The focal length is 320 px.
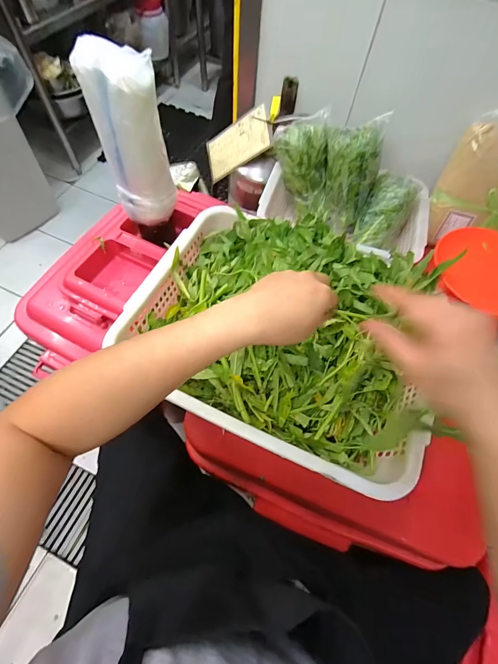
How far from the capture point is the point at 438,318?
235mm

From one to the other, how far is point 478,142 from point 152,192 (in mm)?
564

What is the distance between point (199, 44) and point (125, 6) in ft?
1.450

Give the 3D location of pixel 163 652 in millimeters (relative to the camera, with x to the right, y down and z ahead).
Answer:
(-47, 176, 177)

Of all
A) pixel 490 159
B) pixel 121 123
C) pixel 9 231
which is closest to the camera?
pixel 121 123

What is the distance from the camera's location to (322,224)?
50.4 cm

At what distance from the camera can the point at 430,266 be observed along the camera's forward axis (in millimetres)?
493

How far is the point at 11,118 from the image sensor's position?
102.9 centimetres

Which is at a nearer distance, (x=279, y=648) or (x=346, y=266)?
(x=279, y=648)

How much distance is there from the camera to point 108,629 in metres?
0.192

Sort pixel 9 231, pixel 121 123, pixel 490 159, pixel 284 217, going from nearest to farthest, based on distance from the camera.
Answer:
pixel 121 123 → pixel 490 159 → pixel 284 217 → pixel 9 231

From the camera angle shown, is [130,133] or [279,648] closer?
[279,648]

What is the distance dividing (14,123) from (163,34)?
1.032 m

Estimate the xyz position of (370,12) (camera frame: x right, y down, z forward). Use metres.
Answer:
(0.203, -0.534, 0.538)

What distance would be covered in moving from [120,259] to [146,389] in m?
0.452

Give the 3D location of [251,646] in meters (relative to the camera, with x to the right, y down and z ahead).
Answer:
(0.002, 0.204, 0.209)

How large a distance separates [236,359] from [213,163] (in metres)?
0.546

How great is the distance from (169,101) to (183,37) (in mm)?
309

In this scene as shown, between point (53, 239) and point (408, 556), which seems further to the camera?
point (53, 239)

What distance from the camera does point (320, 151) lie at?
61.5 centimetres

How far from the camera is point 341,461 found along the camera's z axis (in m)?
0.429

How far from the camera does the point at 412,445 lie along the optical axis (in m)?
0.392

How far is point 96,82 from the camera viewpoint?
0.411 m
